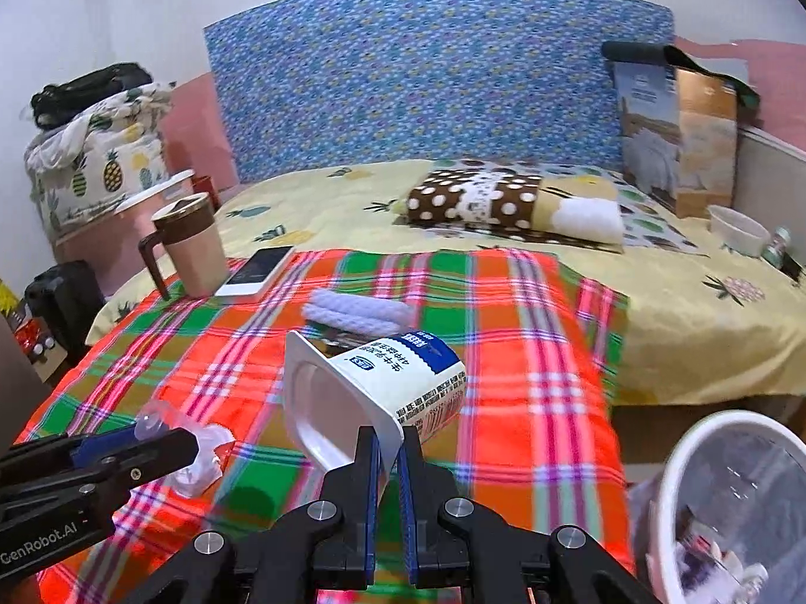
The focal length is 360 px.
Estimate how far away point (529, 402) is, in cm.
25.4
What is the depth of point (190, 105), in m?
1.204
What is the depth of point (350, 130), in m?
1.250
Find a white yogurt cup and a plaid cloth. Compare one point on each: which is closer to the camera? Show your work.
White yogurt cup: at (388, 384), depth: about 13.3 cm
Plaid cloth: at (532, 448), depth: about 22.7 cm
Depths: 13.3 < 22.7
Answer: white yogurt cup
